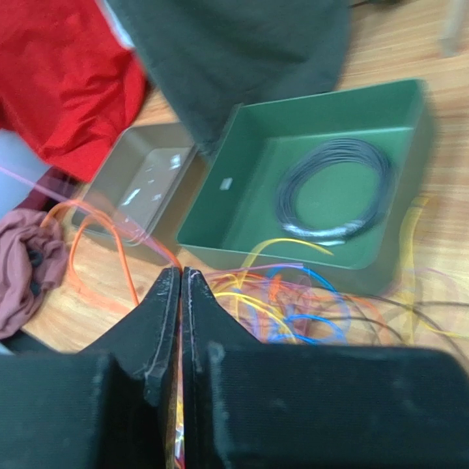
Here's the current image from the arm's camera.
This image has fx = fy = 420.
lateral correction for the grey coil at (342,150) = right
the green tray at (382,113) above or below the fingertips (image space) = above
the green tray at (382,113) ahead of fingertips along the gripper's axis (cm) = 26.3
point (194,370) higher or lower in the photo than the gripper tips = lower
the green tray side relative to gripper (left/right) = right
